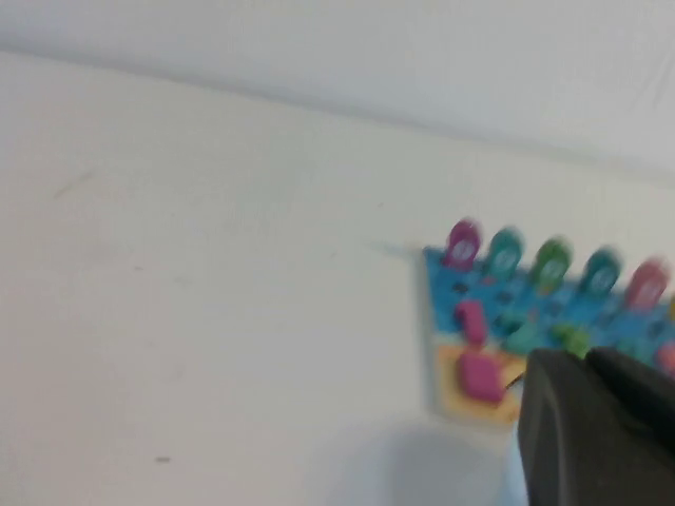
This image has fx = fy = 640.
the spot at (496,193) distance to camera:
69.4 centimeters.
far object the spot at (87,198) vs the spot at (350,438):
The spot at (87,198).
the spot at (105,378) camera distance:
31.8 centimeters.
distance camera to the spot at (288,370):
35.9 centimeters.
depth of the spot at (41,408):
29.1 centimeters.
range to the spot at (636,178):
80.1 centimeters.
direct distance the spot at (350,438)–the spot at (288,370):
5.5 centimeters.
